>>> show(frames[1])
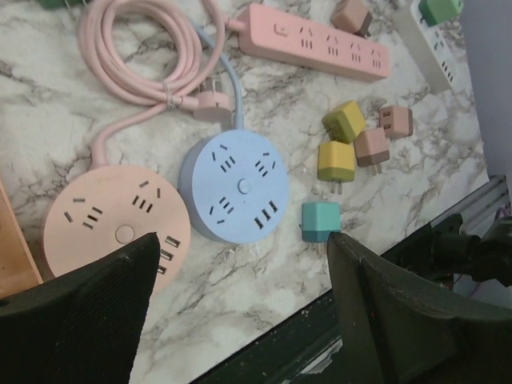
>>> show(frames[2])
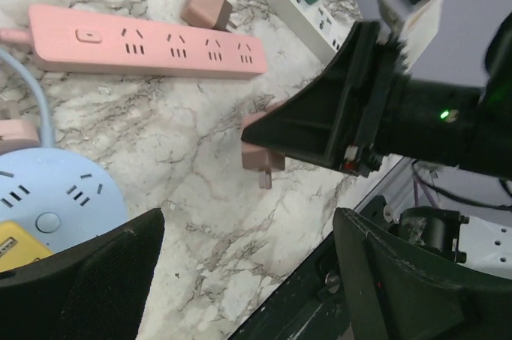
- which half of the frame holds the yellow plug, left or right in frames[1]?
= right
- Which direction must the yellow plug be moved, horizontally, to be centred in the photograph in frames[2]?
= right
